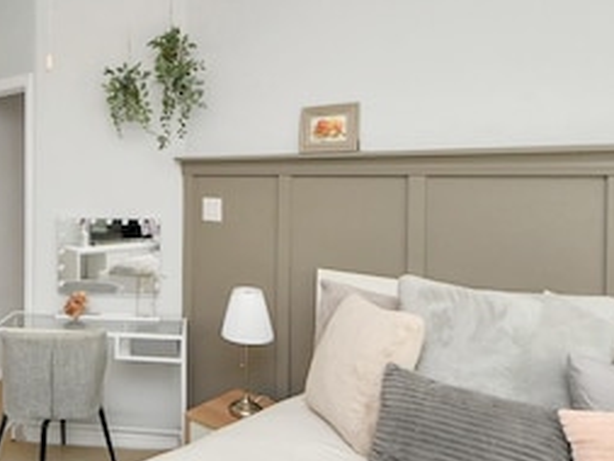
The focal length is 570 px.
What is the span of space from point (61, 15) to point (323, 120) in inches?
60.7

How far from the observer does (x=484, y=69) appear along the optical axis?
7.75 feet

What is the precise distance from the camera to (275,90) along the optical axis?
9.07 feet

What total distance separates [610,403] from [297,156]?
4.60 ft

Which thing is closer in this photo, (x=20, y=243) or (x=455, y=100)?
(x=455, y=100)

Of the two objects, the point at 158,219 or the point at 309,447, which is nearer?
the point at 309,447

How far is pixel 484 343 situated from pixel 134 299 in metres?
1.76

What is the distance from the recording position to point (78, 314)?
2.87 m

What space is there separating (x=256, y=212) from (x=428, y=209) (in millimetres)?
786

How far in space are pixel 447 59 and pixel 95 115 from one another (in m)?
1.70

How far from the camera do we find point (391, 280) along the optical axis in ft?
8.30

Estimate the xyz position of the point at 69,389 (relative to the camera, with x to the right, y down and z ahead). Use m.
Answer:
(-1.05, 0.71, 2.39)

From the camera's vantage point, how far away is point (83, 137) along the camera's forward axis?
2.90 meters

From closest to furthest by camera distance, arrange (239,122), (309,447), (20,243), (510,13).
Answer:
(309,447), (510,13), (239,122), (20,243)

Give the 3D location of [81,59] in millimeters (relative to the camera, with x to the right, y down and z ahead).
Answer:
(-1228, -941, 2863)

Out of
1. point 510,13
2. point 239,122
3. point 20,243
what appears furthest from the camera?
point 20,243

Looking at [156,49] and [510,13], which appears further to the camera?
[156,49]

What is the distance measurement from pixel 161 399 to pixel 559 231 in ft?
6.52

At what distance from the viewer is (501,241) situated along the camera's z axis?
2.36 metres

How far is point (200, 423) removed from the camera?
8.13ft

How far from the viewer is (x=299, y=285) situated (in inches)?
109

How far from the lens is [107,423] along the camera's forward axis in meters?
3.03

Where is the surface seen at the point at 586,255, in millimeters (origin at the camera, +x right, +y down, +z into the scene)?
(829, 65, 2254)
